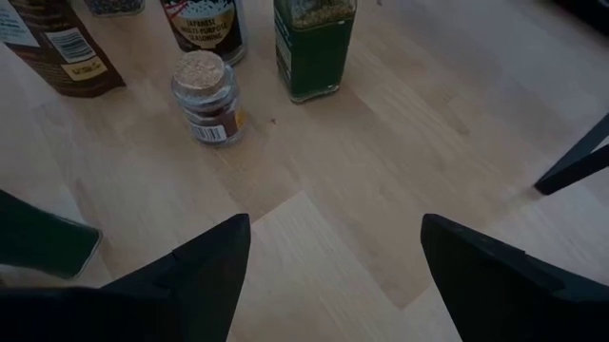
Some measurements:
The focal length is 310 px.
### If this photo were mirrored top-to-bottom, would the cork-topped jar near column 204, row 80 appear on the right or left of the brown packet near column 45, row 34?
right

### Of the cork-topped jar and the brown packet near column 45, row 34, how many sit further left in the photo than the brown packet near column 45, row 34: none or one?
none

